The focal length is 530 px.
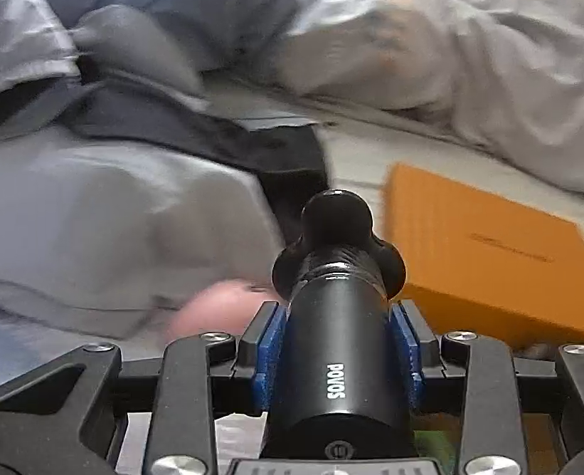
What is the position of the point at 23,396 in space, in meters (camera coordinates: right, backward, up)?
(-0.047, -0.081, -0.028)

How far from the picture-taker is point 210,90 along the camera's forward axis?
0.77m

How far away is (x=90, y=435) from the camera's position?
76 millimetres

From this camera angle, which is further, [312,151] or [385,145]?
[385,145]

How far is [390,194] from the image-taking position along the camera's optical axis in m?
0.60

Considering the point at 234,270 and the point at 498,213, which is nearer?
the point at 234,270

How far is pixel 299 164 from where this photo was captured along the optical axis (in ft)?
2.04

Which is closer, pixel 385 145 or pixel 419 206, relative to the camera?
pixel 419 206

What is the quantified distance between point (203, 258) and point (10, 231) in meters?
0.16

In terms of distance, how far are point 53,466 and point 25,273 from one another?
36.3cm

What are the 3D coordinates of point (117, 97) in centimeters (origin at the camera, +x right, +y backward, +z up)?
(-16.6, -46.8, 12.8)

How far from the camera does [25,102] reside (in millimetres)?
407

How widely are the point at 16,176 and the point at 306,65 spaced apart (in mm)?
513

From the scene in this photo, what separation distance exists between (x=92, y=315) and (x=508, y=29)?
2.758 feet

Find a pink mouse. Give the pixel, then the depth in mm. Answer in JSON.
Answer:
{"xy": [218, 308], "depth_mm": 408}

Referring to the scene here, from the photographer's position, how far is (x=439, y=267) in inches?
19.15

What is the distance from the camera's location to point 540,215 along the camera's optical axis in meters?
0.64

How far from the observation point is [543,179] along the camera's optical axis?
2.718ft
